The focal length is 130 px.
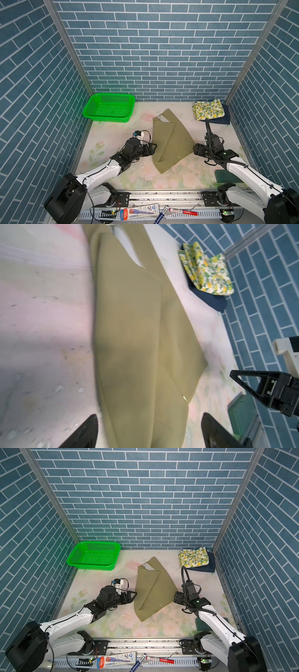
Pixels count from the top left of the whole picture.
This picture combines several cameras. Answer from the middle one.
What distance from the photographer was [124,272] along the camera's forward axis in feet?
0.739

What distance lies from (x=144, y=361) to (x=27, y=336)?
0.141m

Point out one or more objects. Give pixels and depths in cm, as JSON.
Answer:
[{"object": "folded lemon-print skirt", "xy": [205, 268], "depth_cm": 43.9}, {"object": "cloth", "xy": [129, 340], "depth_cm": 19.1}, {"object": "dark denim skirt", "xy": [210, 302], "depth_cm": 52.5}]

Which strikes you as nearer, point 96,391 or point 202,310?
point 96,391

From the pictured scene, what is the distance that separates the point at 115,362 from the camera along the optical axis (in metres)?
0.174

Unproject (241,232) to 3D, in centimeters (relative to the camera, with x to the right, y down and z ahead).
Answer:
(42.0, -44.2, 59.2)

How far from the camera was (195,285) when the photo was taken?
17.02 inches

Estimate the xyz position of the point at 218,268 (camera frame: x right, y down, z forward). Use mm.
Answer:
(276, -253, 511)

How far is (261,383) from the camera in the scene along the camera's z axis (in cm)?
23.8

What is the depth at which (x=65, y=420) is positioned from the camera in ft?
0.445

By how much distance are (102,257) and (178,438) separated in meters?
0.319

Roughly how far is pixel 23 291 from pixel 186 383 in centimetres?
30.7

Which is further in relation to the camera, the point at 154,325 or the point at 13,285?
the point at 154,325

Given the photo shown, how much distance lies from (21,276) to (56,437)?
17.5 centimetres

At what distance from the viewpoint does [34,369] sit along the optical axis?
133 millimetres

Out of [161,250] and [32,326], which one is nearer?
[32,326]

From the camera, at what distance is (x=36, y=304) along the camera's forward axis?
5.96 inches

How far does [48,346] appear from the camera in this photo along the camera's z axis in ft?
0.482
